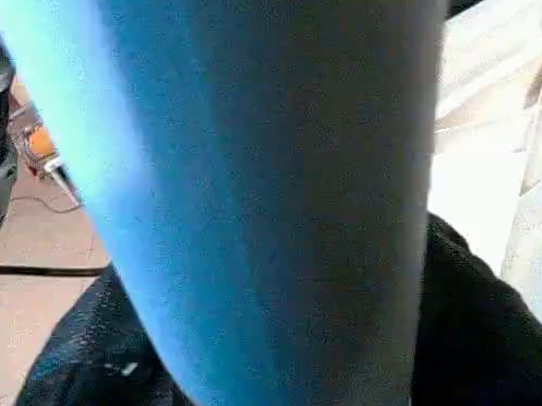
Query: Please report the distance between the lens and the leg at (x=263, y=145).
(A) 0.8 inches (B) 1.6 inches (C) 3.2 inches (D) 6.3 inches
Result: B
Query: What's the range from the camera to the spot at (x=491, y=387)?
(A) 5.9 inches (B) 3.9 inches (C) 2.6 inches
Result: C
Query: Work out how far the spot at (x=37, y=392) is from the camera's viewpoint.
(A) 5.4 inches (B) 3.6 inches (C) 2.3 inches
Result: C
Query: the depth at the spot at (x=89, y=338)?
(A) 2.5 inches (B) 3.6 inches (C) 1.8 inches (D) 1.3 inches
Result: A
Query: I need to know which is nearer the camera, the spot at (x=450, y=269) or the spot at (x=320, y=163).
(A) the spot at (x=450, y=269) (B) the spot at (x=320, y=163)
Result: B
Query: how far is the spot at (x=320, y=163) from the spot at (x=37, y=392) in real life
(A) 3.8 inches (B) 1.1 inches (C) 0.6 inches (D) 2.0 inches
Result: D
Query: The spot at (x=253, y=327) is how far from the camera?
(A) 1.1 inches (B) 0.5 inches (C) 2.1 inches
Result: C
